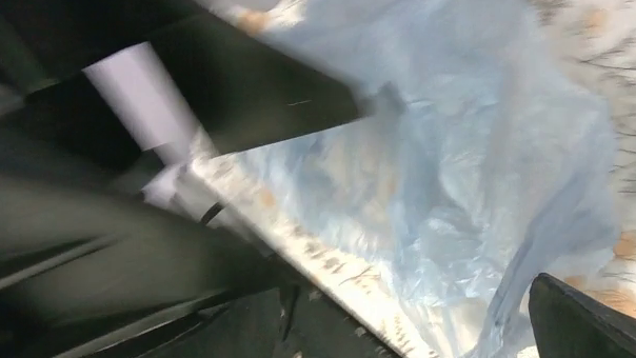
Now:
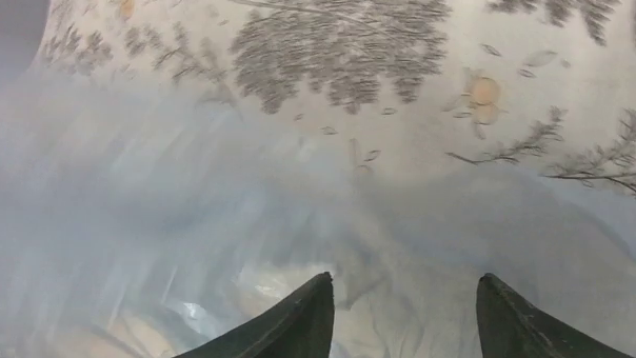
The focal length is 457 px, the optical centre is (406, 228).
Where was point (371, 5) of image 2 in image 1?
out of view
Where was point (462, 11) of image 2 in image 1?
out of view
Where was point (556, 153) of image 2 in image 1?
[633, 54]
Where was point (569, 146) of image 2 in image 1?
out of view
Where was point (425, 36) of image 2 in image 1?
out of view
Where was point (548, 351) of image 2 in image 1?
on the gripper
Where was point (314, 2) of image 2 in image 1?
out of view
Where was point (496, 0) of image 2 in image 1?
out of view
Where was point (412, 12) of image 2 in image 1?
out of view
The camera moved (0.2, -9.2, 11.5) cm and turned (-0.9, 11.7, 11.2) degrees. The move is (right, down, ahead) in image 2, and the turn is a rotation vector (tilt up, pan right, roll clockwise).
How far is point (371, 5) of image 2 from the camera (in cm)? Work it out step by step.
Match in image 1: out of view, so can't triangulate
Estimated depth ≈ 18.1 cm
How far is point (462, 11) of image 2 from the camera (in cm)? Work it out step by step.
Match in image 1: out of view, so can't triangulate
Estimated depth ≈ 16.1 cm
